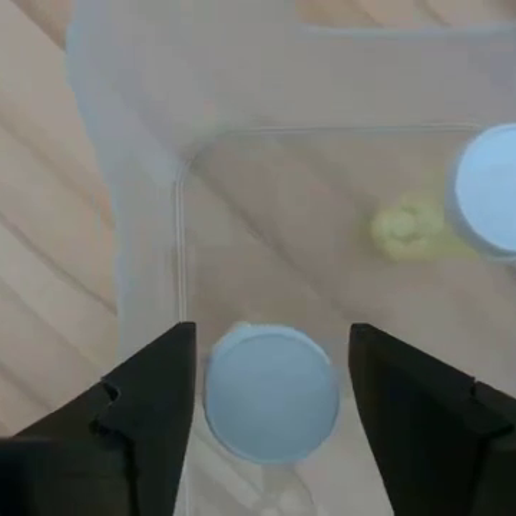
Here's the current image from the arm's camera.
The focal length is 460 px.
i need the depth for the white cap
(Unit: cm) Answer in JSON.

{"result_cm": 8.9}

